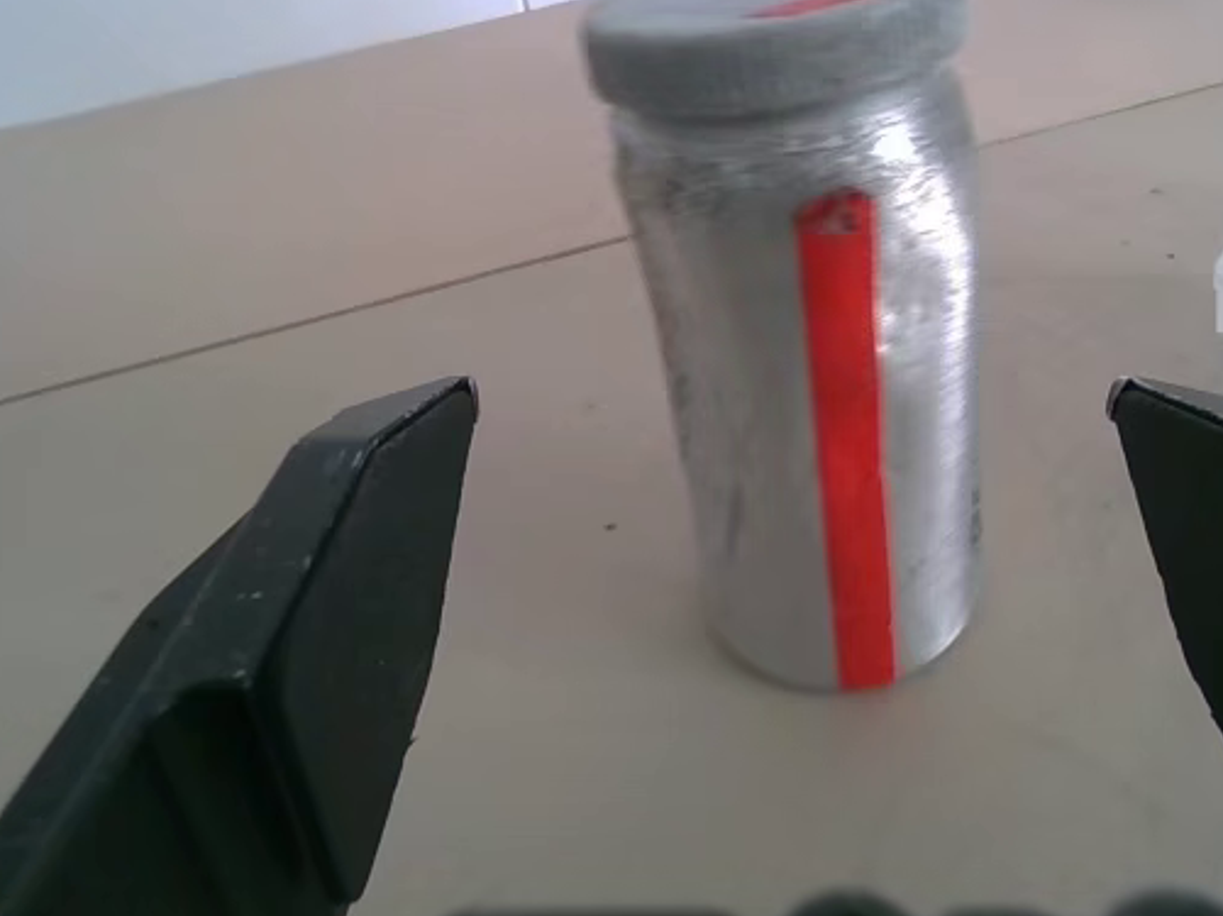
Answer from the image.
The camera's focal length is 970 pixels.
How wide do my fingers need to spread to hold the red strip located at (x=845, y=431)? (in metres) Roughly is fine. Just about 0.01m.
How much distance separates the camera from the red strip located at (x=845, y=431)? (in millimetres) The red strip located at (x=845, y=431) sits about 143mm away.
